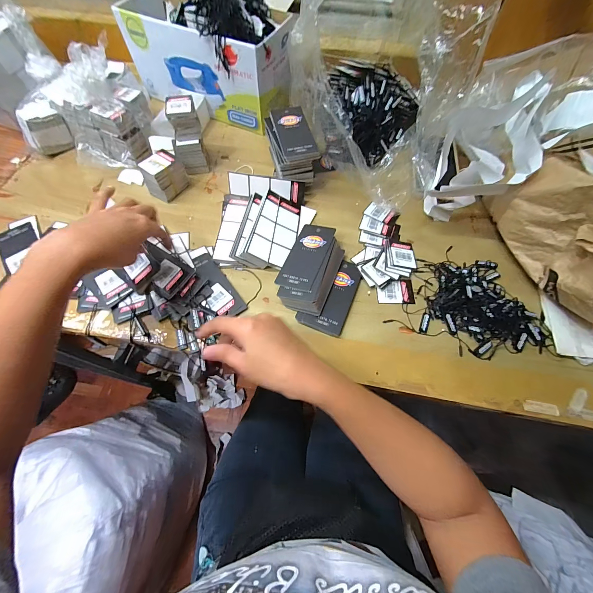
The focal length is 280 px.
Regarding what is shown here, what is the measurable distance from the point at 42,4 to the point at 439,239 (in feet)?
3.048

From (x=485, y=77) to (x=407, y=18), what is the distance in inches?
11.37

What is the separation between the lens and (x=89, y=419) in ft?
3.444

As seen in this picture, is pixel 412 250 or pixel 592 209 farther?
pixel 412 250

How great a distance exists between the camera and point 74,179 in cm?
48.3

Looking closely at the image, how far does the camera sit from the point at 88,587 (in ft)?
1.725

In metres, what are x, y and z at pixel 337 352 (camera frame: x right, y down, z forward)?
(0.050, 0.068, 0.334)

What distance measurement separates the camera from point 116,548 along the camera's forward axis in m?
0.570

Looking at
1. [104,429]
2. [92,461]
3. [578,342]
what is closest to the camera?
[578,342]

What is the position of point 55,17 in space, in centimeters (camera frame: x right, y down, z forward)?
(-49.7, -57.6, 56.8)

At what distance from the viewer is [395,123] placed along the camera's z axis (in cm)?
47.2

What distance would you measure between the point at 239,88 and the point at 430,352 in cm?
51.0

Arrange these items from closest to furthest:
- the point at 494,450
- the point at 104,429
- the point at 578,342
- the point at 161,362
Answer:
the point at 578,342 → the point at 494,450 → the point at 104,429 → the point at 161,362

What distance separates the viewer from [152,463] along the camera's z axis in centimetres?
75.4

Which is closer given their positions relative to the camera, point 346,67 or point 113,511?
point 346,67

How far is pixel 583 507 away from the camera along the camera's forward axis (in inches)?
26.84

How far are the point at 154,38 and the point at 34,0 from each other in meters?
0.367

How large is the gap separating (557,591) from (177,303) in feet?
2.296

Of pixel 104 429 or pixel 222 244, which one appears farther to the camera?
pixel 104 429

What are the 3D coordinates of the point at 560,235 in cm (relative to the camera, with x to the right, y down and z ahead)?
(31.2, -7.3, 32.6)

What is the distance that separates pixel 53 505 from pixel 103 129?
73.2 cm

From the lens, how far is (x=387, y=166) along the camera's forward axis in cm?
43.0

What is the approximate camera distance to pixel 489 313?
0.343 meters
